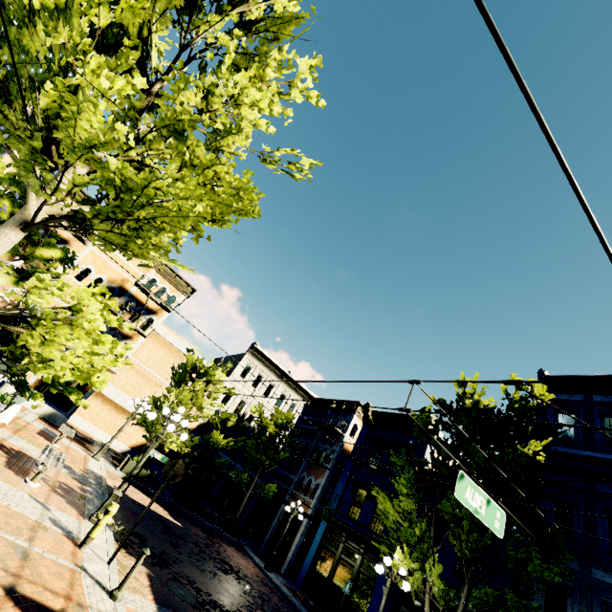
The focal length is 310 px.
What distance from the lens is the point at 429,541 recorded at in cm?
1048

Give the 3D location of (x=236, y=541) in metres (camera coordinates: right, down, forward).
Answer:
(-4.28, 14.55, 18.89)

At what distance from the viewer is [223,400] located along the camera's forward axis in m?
29.0

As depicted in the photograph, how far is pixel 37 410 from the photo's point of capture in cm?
1736

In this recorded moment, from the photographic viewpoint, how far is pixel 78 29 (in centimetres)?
345

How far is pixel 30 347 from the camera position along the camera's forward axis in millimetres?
4086

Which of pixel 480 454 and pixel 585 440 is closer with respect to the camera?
pixel 480 454

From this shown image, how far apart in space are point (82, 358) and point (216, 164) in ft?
11.3

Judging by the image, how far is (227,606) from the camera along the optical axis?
943cm

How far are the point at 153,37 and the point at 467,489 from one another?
1032 centimetres

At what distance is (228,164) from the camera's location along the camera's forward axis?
4949mm

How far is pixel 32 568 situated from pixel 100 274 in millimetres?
21001

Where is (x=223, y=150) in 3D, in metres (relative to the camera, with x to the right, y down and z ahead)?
(-1.34, -2.52, 4.97)

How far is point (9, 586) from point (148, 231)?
586 centimetres

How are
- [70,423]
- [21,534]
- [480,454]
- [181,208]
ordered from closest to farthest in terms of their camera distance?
[181,208] < [21,534] < [480,454] < [70,423]

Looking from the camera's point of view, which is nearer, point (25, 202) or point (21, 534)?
point (25, 202)

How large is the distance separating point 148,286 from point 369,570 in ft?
76.4

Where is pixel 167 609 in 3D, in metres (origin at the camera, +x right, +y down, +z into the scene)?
(-3.23, 7.09, 7.15)

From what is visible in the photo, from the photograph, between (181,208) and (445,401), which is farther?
(445,401)

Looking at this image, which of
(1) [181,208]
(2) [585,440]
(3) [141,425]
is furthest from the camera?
(3) [141,425]

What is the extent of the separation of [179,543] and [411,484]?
945 centimetres

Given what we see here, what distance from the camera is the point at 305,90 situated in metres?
5.46

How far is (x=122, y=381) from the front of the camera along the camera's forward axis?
78.6 feet
